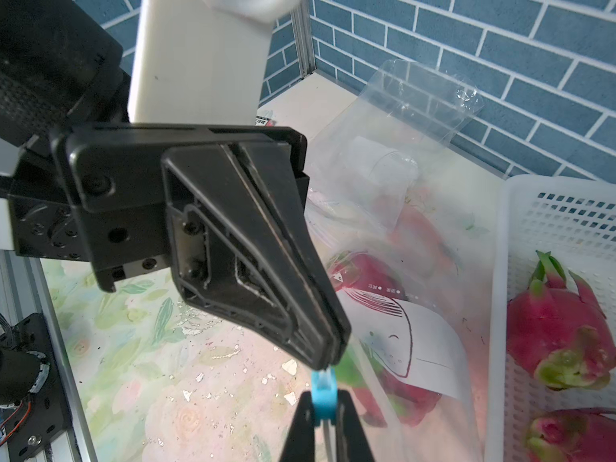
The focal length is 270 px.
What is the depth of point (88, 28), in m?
0.122
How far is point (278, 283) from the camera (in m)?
0.081
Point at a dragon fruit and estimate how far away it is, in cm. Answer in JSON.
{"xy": [561, 345], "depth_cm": 25.7}
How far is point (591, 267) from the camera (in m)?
0.385
